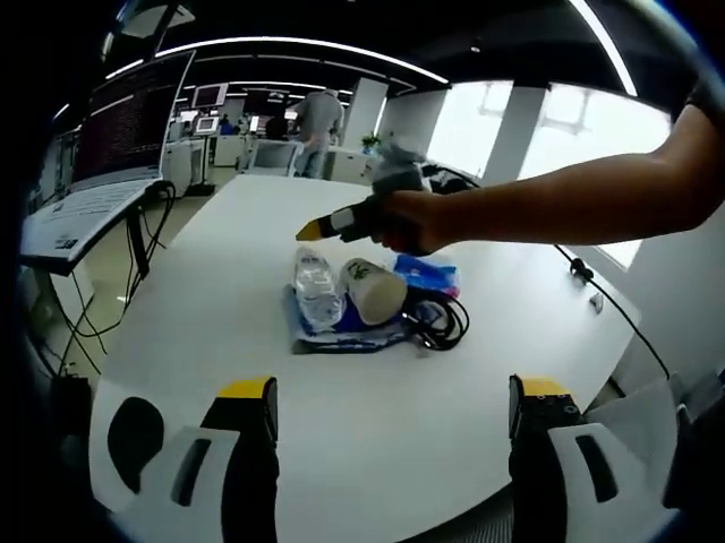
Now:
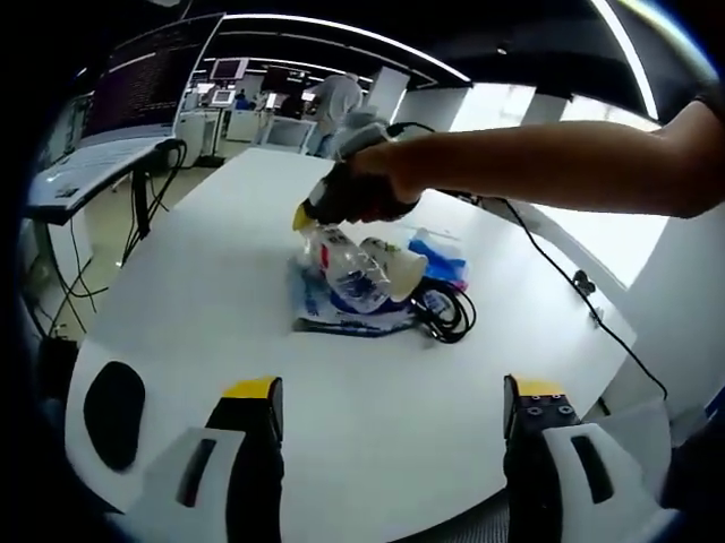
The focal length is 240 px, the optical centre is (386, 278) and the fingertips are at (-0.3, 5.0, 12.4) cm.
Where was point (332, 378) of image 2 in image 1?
[332, 394]
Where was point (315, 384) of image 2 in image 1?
[314, 401]
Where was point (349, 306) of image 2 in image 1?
[344, 324]
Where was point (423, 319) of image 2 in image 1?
[416, 330]
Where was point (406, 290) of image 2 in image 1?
[396, 305]
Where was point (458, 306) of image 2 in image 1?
[451, 312]
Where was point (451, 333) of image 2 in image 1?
[445, 340]
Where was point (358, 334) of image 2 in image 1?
[355, 351]
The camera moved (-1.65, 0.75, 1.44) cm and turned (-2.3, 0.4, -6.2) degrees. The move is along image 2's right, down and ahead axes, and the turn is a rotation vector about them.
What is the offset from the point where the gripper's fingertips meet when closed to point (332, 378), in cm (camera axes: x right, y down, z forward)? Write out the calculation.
Match in image 1: (332, 394)
Lens distortion: too large to triangulate
Depth ≈ 21.4 cm
Right of the camera ≈ -5.2 cm
Down from the camera ≈ 9.6 cm
Offset = (right, down, depth) − fingertips = (-5.2, 9.6, 21.4) − (-0.3, 5.0, 12.4) = (-4.9, 4.6, 9.0) cm
If I closed now, would that point be between the fingertips? no
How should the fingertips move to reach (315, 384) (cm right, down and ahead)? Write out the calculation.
Match in image 1: (314, 401)
Lens distortion: too large to triangulate
Depth ≈ 20.1 cm
Right of the camera ≈ -6.6 cm
Down from the camera ≈ 9.8 cm
Offset = (right, down, depth) − fingertips = (-6.6, 9.8, 20.1) − (-0.3, 5.0, 12.4) = (-6.3, 4.8, 7.7) cm
If I closed now, would that point be between the fingertips? no
